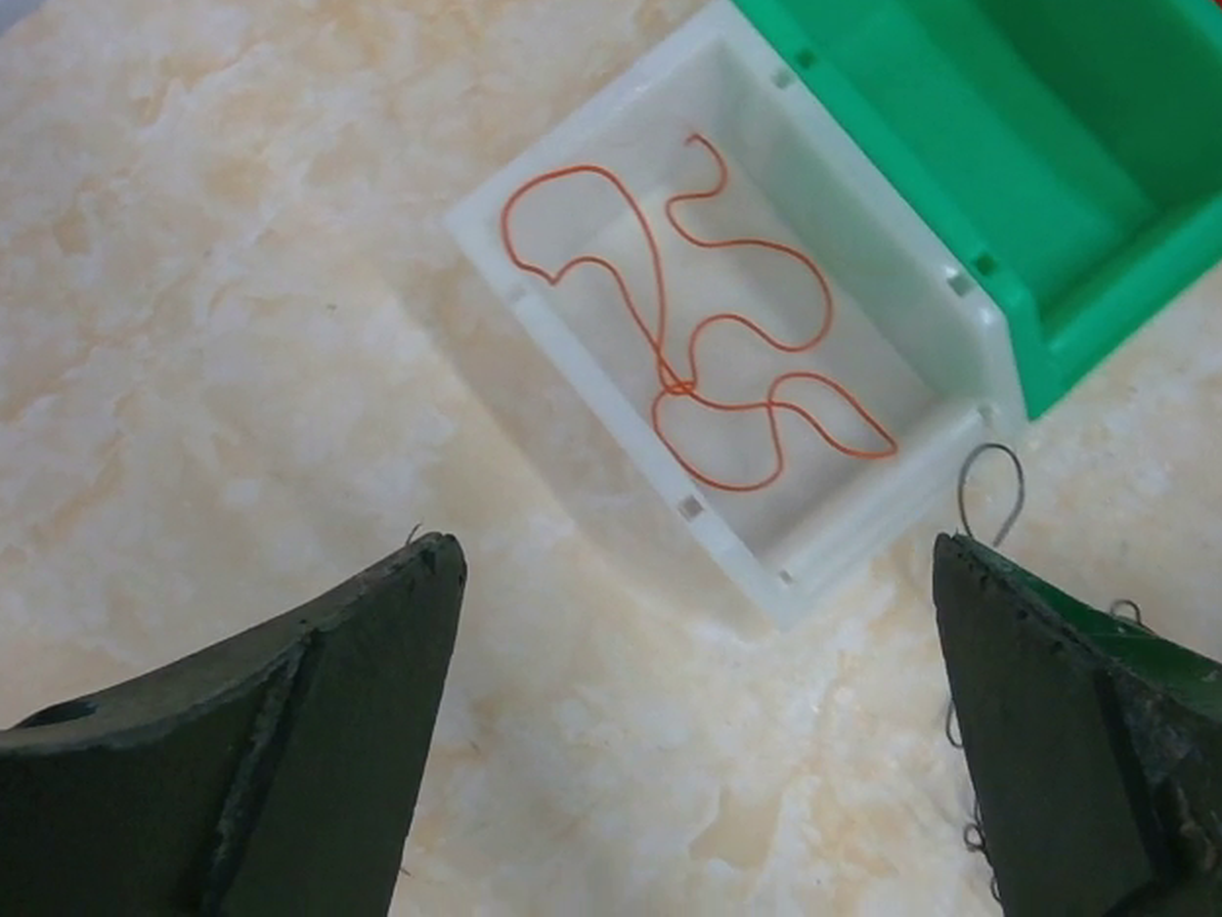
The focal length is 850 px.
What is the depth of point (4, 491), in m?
0.347
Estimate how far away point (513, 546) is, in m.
0.342
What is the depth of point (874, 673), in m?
0.336
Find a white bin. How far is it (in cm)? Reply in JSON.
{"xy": [914, 350], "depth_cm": 32.6}
